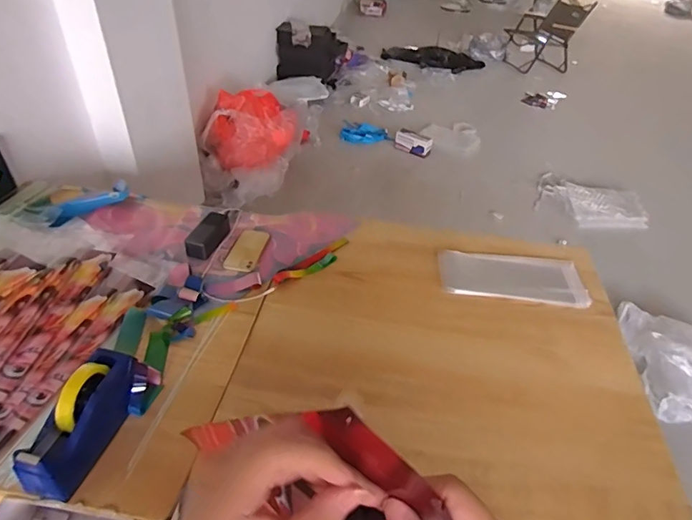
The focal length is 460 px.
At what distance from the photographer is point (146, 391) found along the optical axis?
781 mm

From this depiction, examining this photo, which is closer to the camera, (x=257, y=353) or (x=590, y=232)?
(x=257, y=353)

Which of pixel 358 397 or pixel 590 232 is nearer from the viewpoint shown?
pixel 358 397

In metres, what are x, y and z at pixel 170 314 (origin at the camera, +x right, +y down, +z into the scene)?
(-0.351, 0.109, 0.924)

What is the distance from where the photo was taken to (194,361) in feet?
2.845

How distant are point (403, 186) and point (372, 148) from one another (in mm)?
356

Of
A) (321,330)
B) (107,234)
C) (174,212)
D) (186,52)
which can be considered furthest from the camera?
(186,52)

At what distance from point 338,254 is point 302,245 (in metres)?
0.093

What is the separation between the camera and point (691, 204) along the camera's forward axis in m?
2.310

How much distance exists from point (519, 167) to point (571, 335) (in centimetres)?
176.5

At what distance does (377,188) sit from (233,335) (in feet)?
5.381

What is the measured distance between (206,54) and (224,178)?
2.039ft

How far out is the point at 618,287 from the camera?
181.3cm

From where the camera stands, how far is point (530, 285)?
41.63 inches

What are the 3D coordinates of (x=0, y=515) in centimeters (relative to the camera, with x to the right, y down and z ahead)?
(-49.0, 36.2, 66.0)

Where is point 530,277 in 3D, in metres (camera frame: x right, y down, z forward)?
(0.431, 0.042, 1.071)

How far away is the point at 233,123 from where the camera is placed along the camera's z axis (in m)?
2.134

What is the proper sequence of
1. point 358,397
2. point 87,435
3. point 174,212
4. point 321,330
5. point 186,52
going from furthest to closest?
point 186,52, point 174,212, point 321,330, point 358,397, point 87,435

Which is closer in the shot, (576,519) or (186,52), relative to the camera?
(576,519)

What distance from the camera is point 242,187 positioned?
2.186 metres

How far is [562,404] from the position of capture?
0.849m

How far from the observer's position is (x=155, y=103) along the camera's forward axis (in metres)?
1.645
